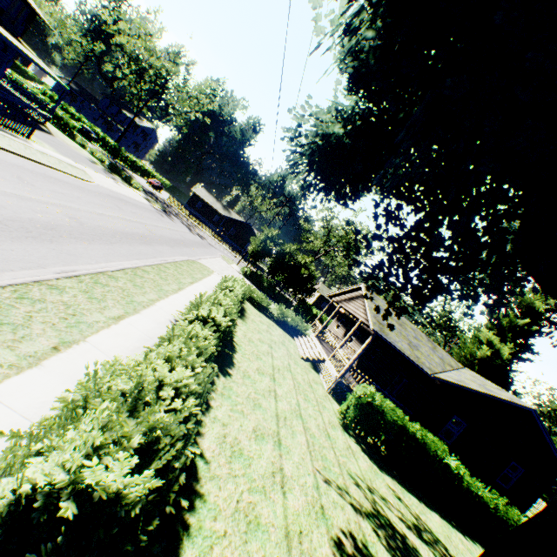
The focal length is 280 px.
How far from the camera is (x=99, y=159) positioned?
33594 millimetres

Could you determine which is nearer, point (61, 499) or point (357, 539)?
point (61, 499)

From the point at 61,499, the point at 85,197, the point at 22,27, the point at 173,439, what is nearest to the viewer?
the point at 61,499

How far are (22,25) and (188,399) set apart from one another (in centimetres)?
3970

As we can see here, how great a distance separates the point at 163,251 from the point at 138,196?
1699 centimetres

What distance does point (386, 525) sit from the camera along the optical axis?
834 centimetres

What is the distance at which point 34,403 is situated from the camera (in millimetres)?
4258

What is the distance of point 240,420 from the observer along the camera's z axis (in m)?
7.77

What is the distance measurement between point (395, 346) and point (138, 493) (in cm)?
1456

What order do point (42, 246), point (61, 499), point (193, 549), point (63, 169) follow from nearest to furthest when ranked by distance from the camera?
point (61, 499), point (193, 549), point (42, 246), point (63, 169)

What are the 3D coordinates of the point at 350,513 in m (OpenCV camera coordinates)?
(1.95, 6.40, 7.57)

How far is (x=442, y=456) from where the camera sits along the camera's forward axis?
1295 cm

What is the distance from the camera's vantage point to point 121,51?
76062 millimetres

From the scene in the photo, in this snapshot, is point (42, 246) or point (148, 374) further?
point (42, 246)

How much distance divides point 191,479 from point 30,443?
2.95 m

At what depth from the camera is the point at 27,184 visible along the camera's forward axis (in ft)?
38.5

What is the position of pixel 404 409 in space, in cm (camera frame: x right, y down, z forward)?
(774, 806, 1714)

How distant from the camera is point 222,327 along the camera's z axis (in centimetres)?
998

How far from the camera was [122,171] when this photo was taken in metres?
33.9

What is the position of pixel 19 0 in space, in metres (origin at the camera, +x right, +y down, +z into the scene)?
(-22.20, -23.84, 23.88)

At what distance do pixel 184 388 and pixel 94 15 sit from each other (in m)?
118

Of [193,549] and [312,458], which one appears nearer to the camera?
[193,549]

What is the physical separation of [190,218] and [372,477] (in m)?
48.8
